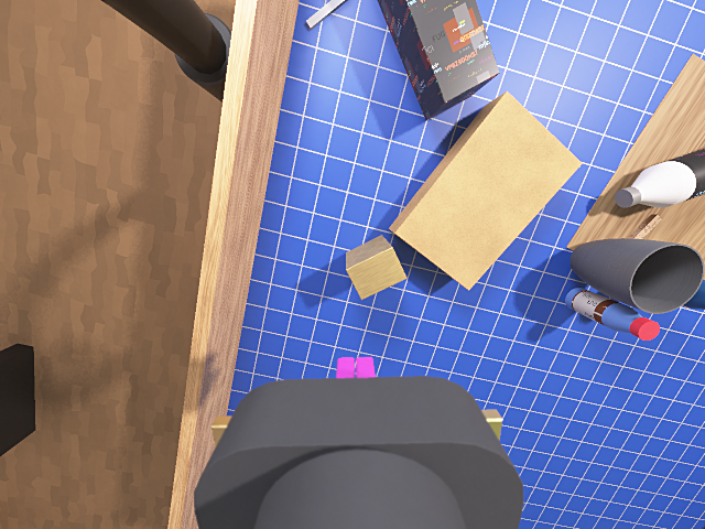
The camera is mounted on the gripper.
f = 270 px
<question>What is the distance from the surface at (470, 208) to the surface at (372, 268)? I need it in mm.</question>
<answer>175</answer>
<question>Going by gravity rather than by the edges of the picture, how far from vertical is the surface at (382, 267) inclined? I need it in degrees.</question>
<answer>90</answer>
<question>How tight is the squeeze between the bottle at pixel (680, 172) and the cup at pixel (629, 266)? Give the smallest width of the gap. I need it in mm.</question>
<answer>49</answer>
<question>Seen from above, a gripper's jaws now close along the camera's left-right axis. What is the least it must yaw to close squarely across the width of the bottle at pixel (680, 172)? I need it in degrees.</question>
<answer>74</answer>
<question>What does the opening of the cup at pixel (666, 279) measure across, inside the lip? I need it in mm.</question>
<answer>94</answer>
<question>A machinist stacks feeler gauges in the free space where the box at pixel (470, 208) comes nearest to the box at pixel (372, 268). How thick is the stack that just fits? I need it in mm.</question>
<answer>16</answer>
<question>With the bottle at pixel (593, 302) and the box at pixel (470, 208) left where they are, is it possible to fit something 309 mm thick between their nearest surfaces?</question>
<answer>No.</answer>
